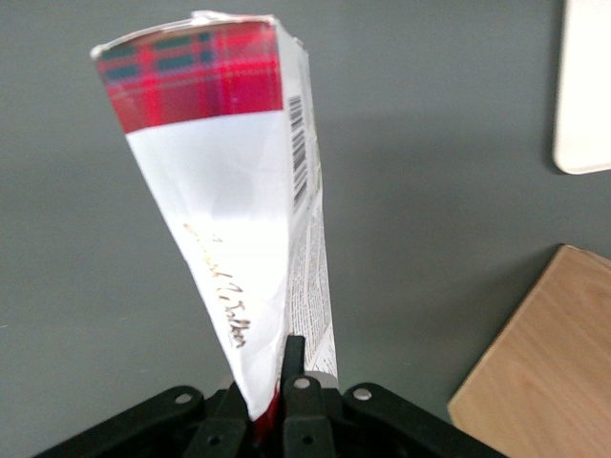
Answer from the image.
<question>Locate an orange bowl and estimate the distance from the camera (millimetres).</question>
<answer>I don't see any orange bowl in this image.</answer>
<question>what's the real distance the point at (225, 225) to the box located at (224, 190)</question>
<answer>I'd say 9 mm.</answer>
